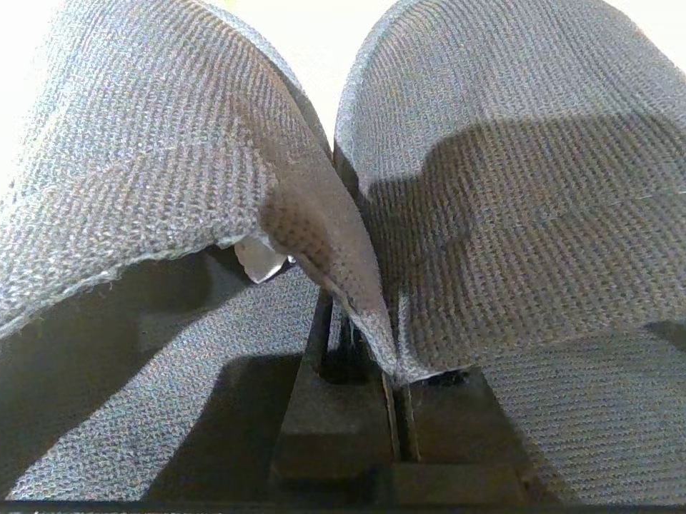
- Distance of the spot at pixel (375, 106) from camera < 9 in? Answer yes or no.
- Yes.
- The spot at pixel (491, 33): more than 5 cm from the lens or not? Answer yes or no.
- Yes.
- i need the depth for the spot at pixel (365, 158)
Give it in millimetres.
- 121 mm.
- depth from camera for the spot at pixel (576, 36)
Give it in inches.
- 4.8 in.
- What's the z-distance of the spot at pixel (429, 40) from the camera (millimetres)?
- 133 mm.
